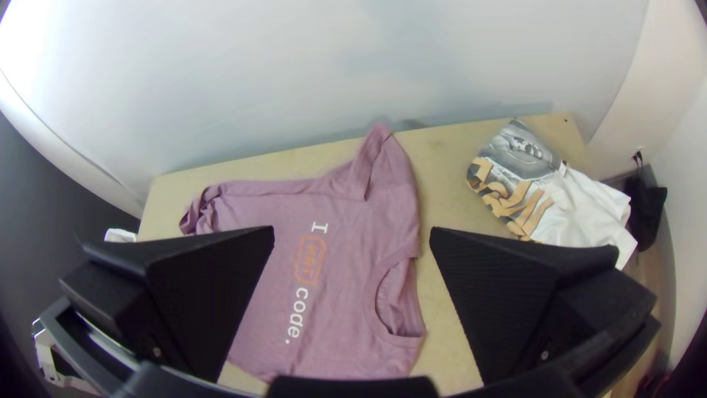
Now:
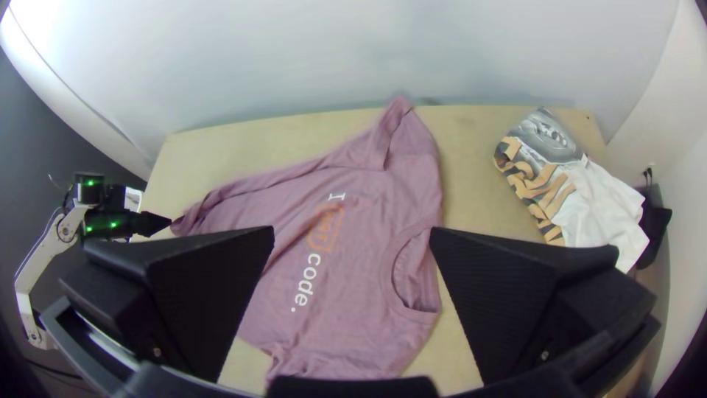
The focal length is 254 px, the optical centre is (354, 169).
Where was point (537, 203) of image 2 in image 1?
[514, 220]
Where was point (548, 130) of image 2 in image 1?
[521, 145]
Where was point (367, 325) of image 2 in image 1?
[357, 351]
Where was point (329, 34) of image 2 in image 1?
[295, 72]
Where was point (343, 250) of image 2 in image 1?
[327, 283]
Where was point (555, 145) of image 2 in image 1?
[529, 160]
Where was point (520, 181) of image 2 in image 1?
[495, 200]
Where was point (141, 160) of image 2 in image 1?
[133, 200]
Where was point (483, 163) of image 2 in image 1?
[457, 185]
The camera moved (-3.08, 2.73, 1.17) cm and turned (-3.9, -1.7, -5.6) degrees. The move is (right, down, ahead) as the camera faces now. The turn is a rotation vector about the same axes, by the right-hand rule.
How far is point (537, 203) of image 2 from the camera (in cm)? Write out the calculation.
Same point in image 1: (514, 220)
Lens distortion: too large to triangulate
Depth by eye ≈ 29.2 cm
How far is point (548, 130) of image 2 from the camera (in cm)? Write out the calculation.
Same point in image 1: (521, 145)
Lens distortion: too large to triangulate
Depth by eye ≈ 30.0 cm
